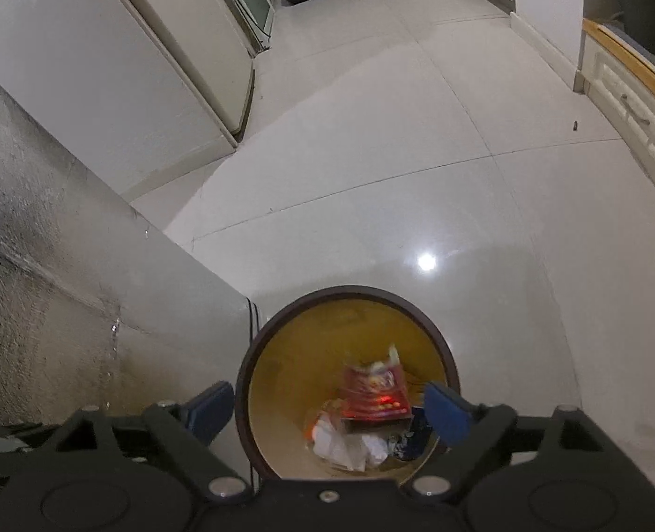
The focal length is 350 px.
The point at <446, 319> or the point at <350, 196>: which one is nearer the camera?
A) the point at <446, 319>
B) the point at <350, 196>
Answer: A
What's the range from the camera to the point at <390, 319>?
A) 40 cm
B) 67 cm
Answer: A
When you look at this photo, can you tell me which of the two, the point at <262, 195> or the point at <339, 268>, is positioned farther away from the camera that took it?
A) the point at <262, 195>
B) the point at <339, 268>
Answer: A
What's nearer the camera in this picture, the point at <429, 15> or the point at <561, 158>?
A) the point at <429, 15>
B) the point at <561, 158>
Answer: B
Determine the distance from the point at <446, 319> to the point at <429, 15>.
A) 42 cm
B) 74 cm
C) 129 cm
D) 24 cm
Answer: C
